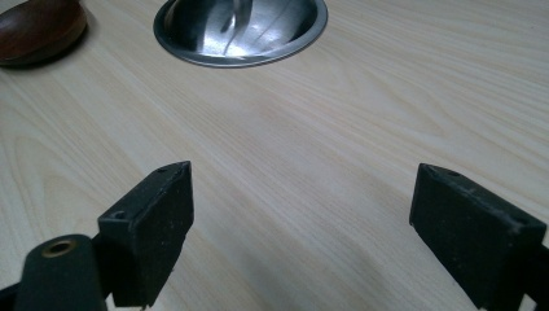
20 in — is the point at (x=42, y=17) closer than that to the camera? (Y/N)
Y
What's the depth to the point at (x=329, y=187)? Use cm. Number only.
14.5
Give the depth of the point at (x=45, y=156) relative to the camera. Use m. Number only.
0.162
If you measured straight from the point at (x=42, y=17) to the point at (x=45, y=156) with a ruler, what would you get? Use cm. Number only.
13.7
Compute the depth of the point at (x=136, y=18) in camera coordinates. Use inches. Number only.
9.7
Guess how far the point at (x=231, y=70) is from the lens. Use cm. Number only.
20.1
